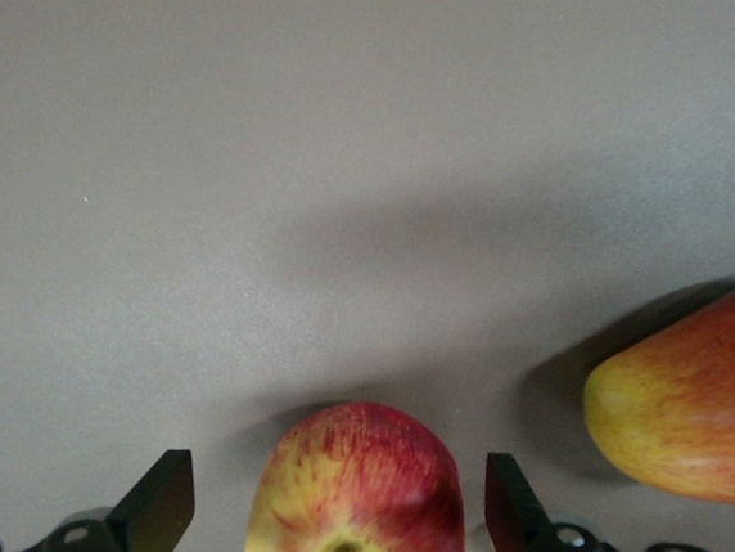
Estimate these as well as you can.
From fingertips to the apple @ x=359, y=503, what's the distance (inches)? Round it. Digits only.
1
